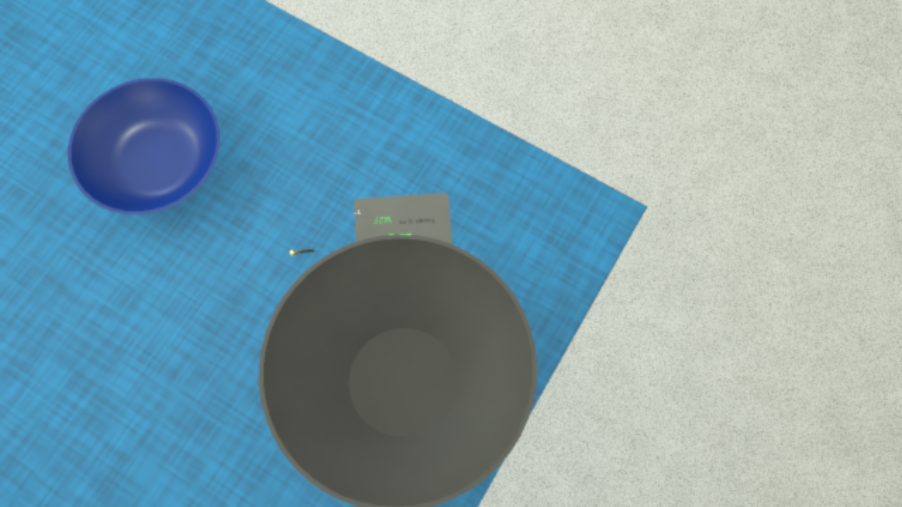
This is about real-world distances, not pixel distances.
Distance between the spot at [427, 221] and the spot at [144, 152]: 270 mm
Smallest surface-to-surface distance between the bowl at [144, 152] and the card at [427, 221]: 126 mm
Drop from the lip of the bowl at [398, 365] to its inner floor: 75 mm
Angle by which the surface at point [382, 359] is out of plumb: 90 degrees
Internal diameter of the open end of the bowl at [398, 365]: 202 mm
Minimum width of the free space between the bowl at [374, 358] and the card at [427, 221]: 48 mm
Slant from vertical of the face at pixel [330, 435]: 43 degrees
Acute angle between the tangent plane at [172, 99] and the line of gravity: 40 degrees
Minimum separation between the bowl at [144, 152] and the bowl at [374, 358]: 145 mm
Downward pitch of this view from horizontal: 72 degrees
